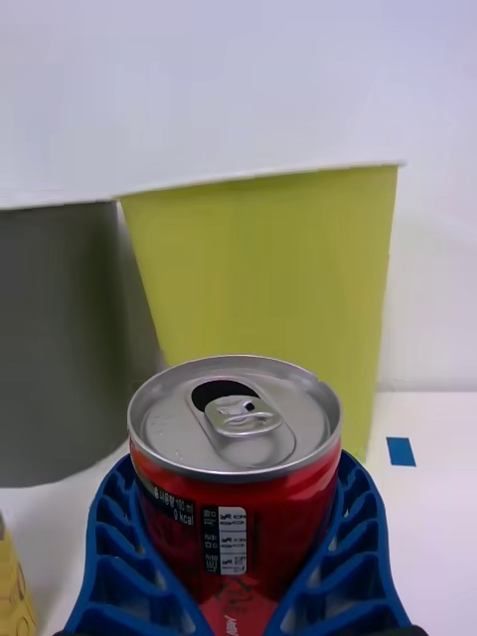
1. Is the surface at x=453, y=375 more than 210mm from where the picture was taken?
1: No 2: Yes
2: Yes
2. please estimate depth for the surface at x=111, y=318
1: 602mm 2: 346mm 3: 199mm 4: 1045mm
2: 346mm
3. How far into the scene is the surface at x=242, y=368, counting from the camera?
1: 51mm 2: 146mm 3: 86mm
2: 146mm
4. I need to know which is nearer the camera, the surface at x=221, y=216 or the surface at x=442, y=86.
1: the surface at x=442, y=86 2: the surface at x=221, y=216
2: the surface at x=221, y=216
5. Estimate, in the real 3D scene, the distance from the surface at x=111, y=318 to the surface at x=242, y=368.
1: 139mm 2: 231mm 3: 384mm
2: 231mm
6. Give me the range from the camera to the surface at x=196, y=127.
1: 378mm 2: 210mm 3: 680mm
1: 378mm
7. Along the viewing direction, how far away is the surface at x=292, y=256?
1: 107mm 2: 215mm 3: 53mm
2: 215mm
